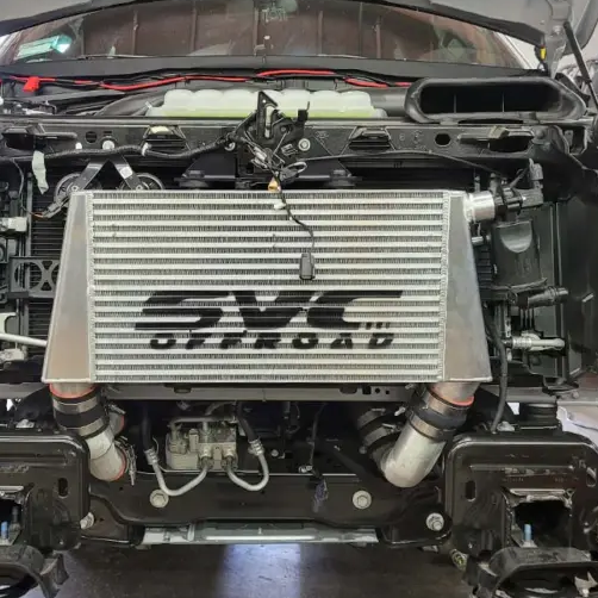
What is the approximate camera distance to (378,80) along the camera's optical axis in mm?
2403

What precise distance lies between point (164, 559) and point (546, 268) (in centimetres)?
188

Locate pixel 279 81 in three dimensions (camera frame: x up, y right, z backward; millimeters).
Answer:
(783, -72, -2312)

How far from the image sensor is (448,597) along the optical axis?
245 centimetres

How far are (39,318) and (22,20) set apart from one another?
132cm

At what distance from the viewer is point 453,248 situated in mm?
1569

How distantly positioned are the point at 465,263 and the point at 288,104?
27.6 inches

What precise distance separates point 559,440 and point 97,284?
123cm

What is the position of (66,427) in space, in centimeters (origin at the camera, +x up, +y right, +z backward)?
(-33, -59, -161)

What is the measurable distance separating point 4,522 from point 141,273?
794mm

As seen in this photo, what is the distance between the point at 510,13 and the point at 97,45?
1632 millimetres

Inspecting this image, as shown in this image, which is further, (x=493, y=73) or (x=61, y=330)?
(x=493, y=73)

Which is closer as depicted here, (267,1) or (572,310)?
(572,310)

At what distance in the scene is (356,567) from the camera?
263 cm

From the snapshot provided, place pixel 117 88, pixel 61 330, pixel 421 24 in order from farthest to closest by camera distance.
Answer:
pixel 421 24 > pixel 117 88 > pixel 61 330

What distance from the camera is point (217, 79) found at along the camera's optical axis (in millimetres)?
2276

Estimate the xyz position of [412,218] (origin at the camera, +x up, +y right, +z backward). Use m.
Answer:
(0.19, 0.27, -1.56)

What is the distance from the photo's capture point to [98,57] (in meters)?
2.39

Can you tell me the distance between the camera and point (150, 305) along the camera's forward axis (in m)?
1.54

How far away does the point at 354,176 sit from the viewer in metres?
1.80

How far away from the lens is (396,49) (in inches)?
103

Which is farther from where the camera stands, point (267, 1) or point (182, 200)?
point (267, 1)

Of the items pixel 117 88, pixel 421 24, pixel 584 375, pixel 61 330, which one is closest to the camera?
pixel 61 330
